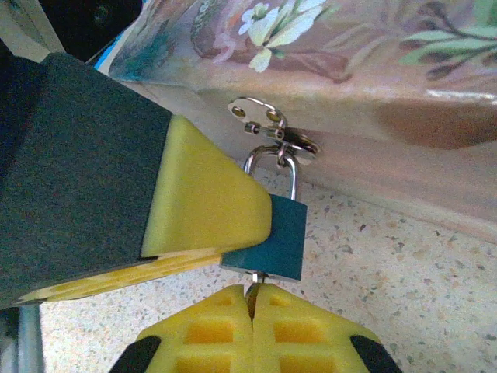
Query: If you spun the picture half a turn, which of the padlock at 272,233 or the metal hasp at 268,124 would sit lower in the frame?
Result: the metal hasp
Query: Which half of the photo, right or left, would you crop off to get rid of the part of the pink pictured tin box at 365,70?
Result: right
